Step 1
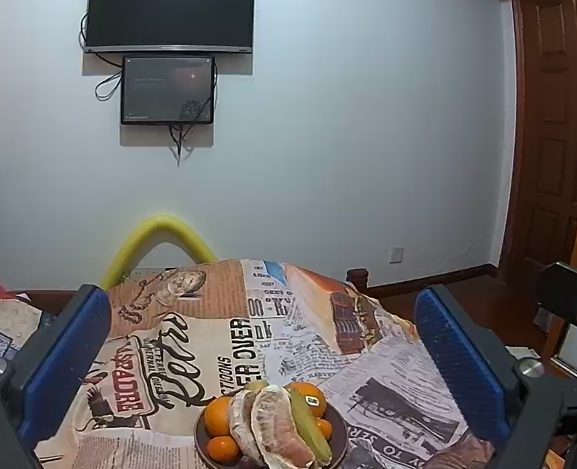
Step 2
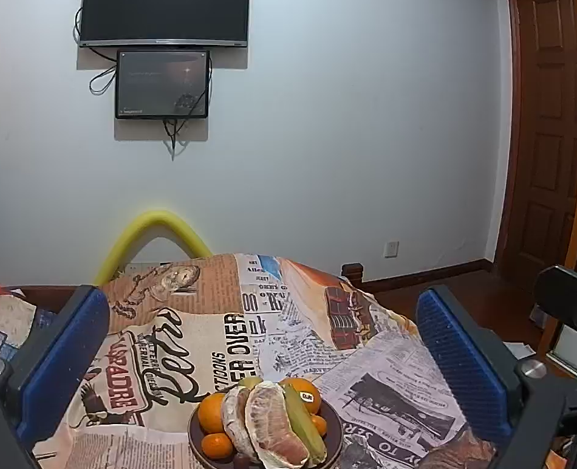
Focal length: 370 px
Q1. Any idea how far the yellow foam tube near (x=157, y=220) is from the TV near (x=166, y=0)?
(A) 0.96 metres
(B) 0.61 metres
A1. (A)

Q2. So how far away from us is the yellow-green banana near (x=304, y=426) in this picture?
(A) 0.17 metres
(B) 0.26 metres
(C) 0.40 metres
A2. (C)

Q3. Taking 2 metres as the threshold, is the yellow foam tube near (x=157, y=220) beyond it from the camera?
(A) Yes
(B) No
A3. (B)

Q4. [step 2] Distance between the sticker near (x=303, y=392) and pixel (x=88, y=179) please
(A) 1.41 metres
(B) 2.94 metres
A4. (A)

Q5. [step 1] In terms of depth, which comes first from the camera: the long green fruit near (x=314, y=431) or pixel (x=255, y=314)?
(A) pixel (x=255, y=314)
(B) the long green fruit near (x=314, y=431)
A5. (B)

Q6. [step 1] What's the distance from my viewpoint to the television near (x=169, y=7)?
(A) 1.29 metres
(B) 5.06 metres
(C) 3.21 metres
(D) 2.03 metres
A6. (A)

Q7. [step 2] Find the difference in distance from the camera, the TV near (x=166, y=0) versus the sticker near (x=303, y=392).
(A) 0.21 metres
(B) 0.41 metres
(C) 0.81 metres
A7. (C)

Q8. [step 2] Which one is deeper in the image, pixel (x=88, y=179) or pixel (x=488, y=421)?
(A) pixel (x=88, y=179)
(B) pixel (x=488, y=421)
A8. (A)

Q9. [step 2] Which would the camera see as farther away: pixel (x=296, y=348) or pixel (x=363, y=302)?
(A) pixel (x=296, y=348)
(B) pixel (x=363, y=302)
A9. (B)

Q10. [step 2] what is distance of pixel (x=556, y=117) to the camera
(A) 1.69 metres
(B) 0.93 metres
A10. (A)

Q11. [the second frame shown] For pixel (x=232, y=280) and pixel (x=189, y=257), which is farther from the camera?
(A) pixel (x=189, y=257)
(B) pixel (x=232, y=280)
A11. (A)

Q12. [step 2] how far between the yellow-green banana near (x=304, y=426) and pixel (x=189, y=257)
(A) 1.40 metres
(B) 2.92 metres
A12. (A)

